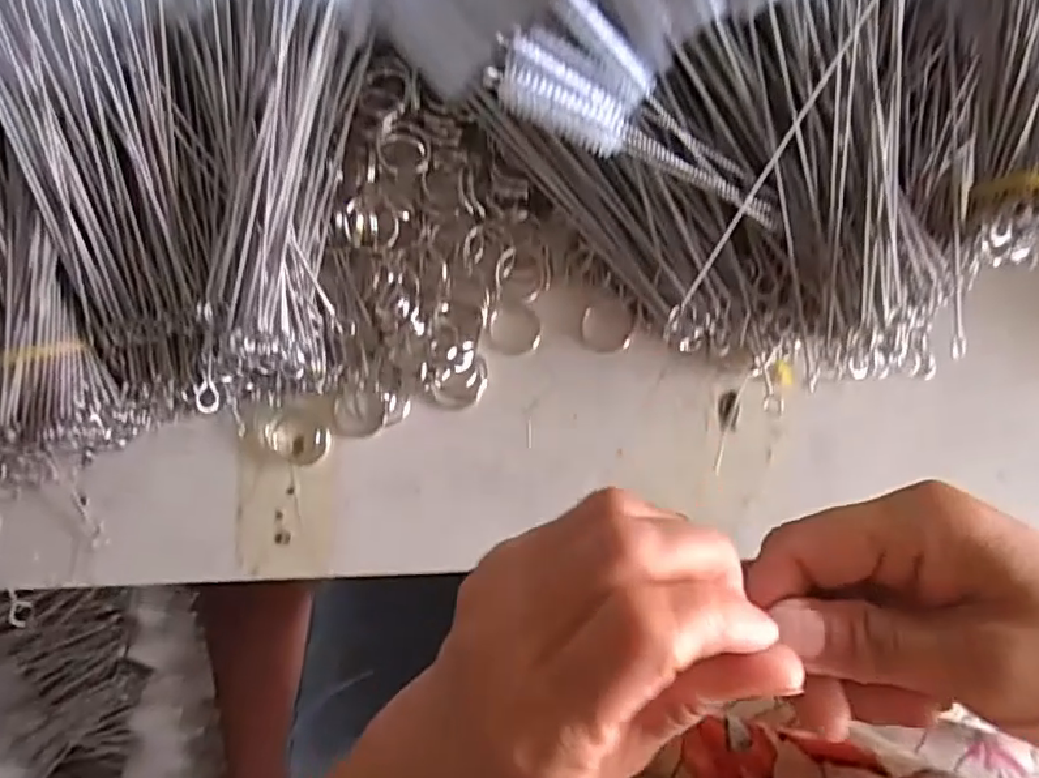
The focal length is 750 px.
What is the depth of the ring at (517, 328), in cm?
34.6
